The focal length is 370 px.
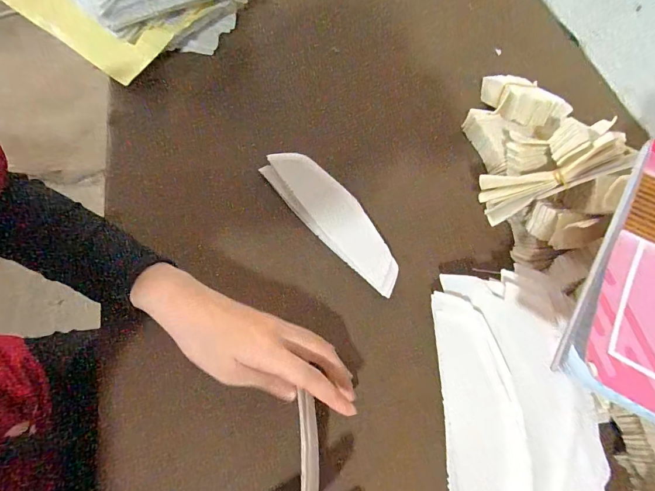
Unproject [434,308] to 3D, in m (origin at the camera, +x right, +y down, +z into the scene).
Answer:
(0.102, 0.060, 0.355)

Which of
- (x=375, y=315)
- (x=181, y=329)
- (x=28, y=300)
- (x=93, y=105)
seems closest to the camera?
(x=181, y=329)

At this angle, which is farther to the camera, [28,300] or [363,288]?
[28,300]

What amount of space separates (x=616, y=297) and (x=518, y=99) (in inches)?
11.05

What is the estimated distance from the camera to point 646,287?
224 millimetres

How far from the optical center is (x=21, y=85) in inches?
63.82

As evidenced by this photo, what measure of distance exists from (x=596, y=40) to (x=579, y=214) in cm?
37.6

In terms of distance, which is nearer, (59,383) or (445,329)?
(445,329)

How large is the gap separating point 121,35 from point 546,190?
1.671 feet

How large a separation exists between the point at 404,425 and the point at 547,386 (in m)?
0.120

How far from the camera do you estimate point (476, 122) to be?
0.458 meters

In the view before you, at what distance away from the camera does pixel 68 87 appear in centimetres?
158.9

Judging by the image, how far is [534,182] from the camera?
0.360 m

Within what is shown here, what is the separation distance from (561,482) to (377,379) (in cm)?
15.2

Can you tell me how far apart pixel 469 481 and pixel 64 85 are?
199.8 centimetres

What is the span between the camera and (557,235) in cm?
32.8

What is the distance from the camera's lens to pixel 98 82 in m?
1.567

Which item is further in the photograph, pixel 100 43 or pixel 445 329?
pixel 100 43

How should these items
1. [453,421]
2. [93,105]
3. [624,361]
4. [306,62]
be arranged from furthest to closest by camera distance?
[93,105] > [306,62] > [453,421] > [624,361]

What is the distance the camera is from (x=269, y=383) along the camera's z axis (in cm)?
29.5

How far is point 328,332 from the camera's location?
364 millimetres

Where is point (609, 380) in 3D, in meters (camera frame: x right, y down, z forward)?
(0.160, 0.076, 0.209)

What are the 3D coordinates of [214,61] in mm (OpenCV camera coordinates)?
(-161, -262, 526)
